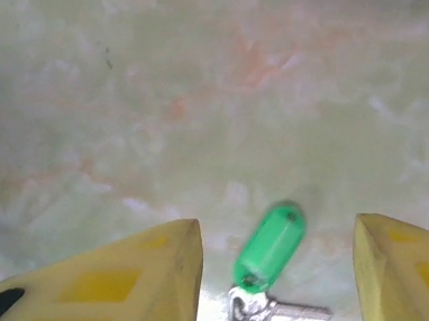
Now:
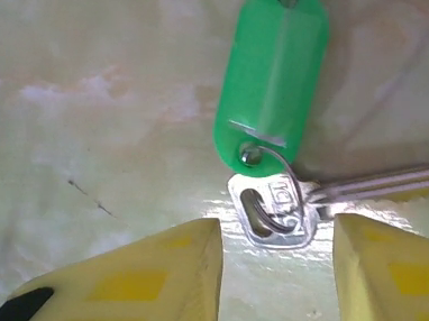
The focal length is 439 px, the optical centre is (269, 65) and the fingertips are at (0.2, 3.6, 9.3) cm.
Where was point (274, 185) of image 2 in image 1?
[252, 299]
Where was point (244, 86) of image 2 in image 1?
[257, 248]
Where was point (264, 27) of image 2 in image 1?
[276, 226]
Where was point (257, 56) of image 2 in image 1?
[269, 237]
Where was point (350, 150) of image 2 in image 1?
[295, 292]
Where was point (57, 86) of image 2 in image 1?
[148, 205]
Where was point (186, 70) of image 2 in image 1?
[227, 226]
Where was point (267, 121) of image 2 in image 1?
[262, 268]
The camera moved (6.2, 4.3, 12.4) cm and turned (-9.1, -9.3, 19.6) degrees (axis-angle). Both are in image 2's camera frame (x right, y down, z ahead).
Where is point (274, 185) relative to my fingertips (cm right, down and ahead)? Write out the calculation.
Match in image 1: (252, 299)
Lens distortion: small
Corrected for the turn = (252, 299) rotated by (9.1, 9.3, -19.6) degrees = (386, 201)
Parallax in x = 386 - 274 = 112 px
Pixels from centre = 386 - 269 = 117 px
Depth = (focal length × move right - pixels from centre × move ahead) / parallax = (439 × 6.2 - 117 × 12.4) / 112 = (2721.8 - 1450.8) / 112 = 1271 / 112 = 11.3 cm
Right of the camera = (x - centre x) × depth / focal length = (274 - 269) × 11.3 / 439 = 0.1 cm
Down from the camera = (y - centre y) × depth / focal length = (185 - 65) × 11.3 / 439 = 3.1 cm
From the fingertips = (right, down, depth) - fingertips = (0.1, 3.1, 11.3) - (0.2, 3.6, 9.3) = (-0.1, -0.5, 2.0) cm
If I closed now, would that point be between the fingertips? no
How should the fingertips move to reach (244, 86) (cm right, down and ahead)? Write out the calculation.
Match in image 1: (257, 248)
Lens distortion: small
Corrected for the turn = (257, 248) rotated by (9.1, 9.3, -19.6) degrees = (375, 156)
Parallax in x = 375 - 244 = 131 px
Pixels from centre = 375 - 269 = 106 px
Depth = (focal length × move right - pixels from centre × move ahead) / parallax = (439 × 6.2 - 106 × 12.4) / 131 = (2721.8 - 1314.4) / 131 = 1407.4 / 131 = 10.7 cm
Right of the camera = (x - centre x) × depth / focal length = (244 - 269) × 10.7 / 439 = -0.6 cm
Down from the camera = (y - centre y) × depth / focal length = (86 - 65) × 10.7 / 439 = 0.5 cm
From the fingertips = (right, down, depth) - fingertips = (-0.6, 0.5, 10.7) - (0.2, 3.6, 9.3) = (-0.8, -3.1, 1.4) cm
If I closed now, would that point be between the fingertips? no
